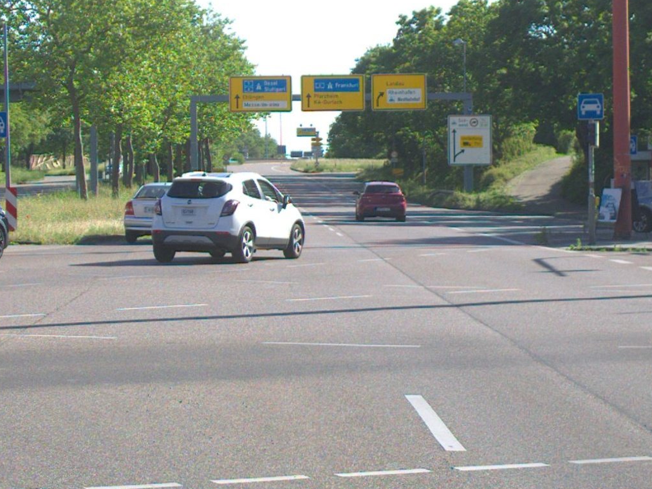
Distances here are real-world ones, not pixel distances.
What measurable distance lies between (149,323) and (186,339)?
7.81 ft

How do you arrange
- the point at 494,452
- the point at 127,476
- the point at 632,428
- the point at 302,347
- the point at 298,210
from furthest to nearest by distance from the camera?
the point at 298,210 → the point at 302,347 → the point at 632,428 → the point at 494,452 → the point at 127,476

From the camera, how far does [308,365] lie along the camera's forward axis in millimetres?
18149

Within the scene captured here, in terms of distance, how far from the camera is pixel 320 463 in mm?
12094

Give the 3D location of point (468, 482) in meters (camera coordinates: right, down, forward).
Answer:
(0.74, 1.23, 11.56)

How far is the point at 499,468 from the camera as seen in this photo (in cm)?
1210

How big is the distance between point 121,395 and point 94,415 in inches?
55.3

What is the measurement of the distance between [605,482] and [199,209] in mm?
27712

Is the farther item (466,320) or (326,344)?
(466,320)

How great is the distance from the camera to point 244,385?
1641cm

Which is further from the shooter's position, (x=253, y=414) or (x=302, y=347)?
(x=302, y=347)

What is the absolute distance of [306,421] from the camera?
557 inches

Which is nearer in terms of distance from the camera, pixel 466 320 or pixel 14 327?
pixel 14 327

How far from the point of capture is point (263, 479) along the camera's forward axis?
37.8 ft

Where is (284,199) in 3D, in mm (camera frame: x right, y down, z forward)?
(-757, -835, 40787)

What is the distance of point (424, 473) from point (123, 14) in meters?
68.4

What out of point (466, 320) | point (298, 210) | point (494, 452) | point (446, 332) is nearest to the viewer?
point (494, 452)

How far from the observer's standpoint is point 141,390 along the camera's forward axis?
15.9 m

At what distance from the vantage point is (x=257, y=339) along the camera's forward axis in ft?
67.9

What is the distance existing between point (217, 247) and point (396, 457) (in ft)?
88.3

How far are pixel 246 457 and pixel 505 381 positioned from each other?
481 centimetres

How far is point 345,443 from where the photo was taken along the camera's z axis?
1297cm

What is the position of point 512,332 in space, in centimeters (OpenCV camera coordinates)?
(181, 86, 2165)
